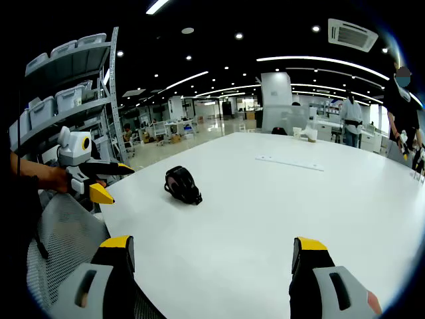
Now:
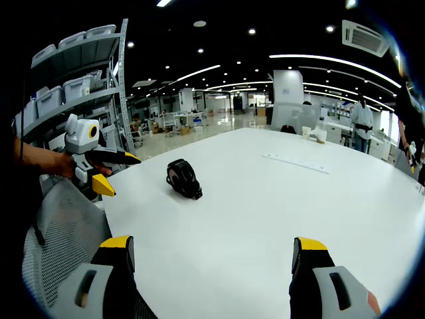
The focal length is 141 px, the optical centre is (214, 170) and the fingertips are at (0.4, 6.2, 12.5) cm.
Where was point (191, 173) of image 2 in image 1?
[190, 179]
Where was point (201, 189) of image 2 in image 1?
[200, 194]
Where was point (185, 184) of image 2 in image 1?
[185, 190]
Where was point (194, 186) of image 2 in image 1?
[194, 192]
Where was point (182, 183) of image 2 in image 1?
[182, 189]
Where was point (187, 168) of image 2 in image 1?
[186, 174]
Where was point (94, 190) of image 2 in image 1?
[92, 200]
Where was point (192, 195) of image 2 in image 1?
[192, 200]
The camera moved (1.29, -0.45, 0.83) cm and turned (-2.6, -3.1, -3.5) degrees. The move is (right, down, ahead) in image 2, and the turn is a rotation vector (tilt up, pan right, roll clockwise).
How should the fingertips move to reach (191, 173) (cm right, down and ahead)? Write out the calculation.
Same point in image 1: (190, 179)
Lens distortion: small
Corrected for the turn = (190, 179) rotated by (2.6, 3.1, 3.5) degrees = (198, 171)
Parallax in x = 198 - 191 = 7 px, too small to triangulate
Depth ≈ 33.6 cm
Right of the camera ≈ -5.5 cm
Down from the camera ≈ 0.9 cm
Offset = (right, down, depth) - fingertips = (-5.5, 0.9, 33.6) - (0.4, 6.2, 12.5) = (-5.9, -5.3, 21.1) cm
Between the fingers? no
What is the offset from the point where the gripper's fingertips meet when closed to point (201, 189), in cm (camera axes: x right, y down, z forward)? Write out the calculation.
Same point in image 1: (200, 194)
Lens distortion: small
Corrected for the turn = (200, 194) rotated by (2.6, 3.1, 3.5) degrees = (207, 187)
Parallax in x = 207 - 201 = 6 px, too small to triangulate
Depth ≈ 34.6 cm
Right of the camera = (x - centre x) × depth / focal length = (201 - 214) × 34.6 / 141 = -3.2 cm
Down from the camera = (y - centre y) × depth / focal length = (189 - 170) × 34.6 / 141 = 4.7 cm
Offset = (right, down, depth) - fingertips = (-3.2, 4.7, 34.6) - (0.4, 6.2, 12.5) = (-3.6, -1.5, 22.1) cm
Between the fingers? no
